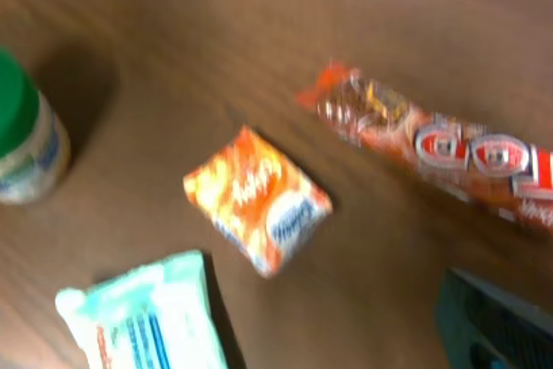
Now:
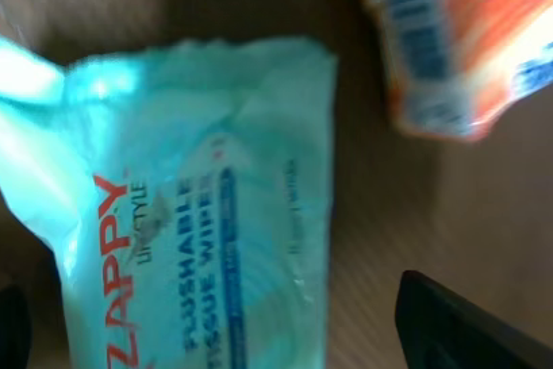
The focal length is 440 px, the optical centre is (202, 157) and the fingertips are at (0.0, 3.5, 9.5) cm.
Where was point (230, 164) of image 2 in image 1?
[153, 309]
